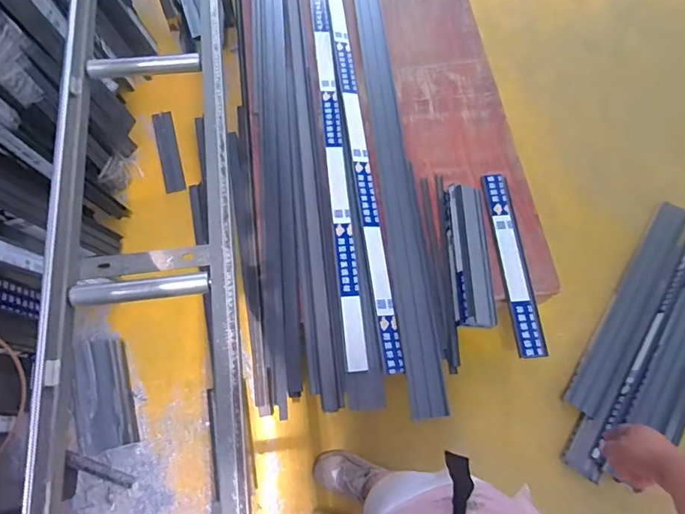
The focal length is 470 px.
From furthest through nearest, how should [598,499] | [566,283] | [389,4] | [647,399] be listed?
[389,4] > [566,283] > [647,399] > [598,499]

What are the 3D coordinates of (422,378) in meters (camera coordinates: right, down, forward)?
(0.220, 0.337, 1.314)

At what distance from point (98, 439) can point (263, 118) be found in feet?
3.70

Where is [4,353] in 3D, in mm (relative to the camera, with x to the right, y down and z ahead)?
(-886, 254, 1230)

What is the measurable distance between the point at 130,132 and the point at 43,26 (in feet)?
1.55

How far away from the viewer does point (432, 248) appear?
1.48m

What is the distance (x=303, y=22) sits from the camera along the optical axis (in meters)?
1.79

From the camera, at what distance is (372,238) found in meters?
1.46

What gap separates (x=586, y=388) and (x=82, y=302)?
1.42 metres

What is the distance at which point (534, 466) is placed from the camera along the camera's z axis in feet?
4.48

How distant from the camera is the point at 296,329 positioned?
1369 mm

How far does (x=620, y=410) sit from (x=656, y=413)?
0.417 ft

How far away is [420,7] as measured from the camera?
189.2cm

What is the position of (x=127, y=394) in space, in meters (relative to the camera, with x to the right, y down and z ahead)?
(-0.649, 0.413, 1.419)

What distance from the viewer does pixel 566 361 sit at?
1497 millimetres

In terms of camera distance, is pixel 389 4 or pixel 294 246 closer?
pixel 294 246

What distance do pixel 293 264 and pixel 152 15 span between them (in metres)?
1.32

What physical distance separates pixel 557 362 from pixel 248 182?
118.3cm

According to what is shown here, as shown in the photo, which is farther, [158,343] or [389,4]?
[389,4]

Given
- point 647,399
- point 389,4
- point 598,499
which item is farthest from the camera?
point 389,4

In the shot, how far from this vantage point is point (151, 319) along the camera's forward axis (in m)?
1.52

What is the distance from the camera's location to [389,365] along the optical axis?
4.387 feet

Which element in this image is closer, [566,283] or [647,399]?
[647,399]
